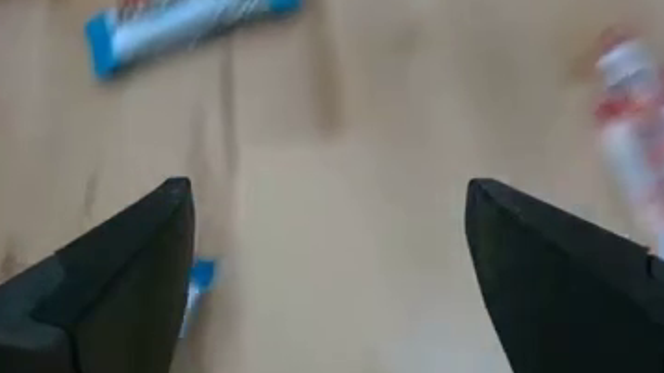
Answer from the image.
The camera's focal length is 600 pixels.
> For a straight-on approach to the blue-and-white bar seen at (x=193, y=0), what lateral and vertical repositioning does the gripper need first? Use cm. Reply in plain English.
Needs 4.7 cm to the left and 0.6 cm up to point at the blue-and-white bar seen at (x=193, y=0).
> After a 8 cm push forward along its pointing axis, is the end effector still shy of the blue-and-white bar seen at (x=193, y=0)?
yes
